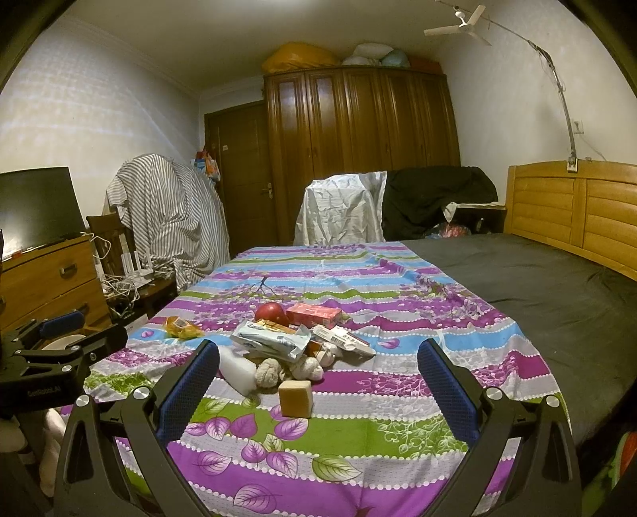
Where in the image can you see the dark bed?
(538, 294)

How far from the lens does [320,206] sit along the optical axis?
1772mm

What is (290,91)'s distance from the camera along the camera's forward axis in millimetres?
1958

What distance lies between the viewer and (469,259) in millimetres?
976

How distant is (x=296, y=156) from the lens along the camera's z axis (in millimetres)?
2149

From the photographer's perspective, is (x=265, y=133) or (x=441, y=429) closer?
(x=441, y=429)

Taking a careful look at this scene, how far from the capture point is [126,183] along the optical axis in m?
1.292

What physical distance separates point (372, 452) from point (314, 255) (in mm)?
1055

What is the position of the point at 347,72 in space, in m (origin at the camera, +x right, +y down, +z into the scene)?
(0.299, -2.055, 1.872)

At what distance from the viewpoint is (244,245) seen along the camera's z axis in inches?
114.57

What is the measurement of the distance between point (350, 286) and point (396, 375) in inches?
17.45

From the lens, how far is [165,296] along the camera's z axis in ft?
4.266

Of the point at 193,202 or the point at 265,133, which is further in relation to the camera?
the point at 265,133

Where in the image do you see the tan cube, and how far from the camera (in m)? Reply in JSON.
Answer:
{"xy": [296, 398], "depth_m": 0.285}

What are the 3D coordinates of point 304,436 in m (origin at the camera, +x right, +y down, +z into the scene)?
(-0.017, 0.200, 0.252)

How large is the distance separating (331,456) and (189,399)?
21.8cm

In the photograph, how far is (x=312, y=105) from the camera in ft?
6.562

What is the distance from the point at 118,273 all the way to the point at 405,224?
213.5cm

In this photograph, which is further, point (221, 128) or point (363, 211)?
point (221, 128)
